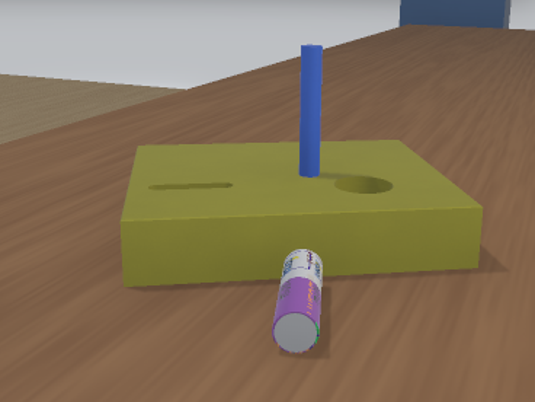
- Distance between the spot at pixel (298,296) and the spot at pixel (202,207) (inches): 2.5
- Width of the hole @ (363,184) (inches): 1.0
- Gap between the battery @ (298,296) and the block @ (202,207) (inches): 0.2
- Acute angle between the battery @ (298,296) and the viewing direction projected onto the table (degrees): 5
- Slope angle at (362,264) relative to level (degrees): 90
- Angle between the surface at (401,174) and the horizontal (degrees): 0
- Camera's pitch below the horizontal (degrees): 18
